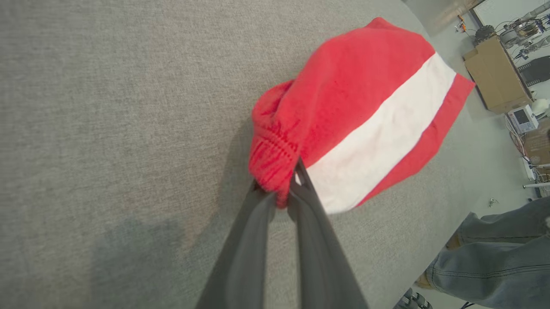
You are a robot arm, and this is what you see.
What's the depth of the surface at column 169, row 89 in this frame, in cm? Around 13.8 centimeters.
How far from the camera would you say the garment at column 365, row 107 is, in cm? Around 18.1 centimeters.
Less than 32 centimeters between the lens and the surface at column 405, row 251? Yes.
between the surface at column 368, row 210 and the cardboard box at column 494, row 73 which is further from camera The cardboard box at column 494, row 73.
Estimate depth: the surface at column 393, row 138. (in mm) Around 202 millimeters.
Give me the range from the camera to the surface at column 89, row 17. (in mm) Around 127 millimeters.
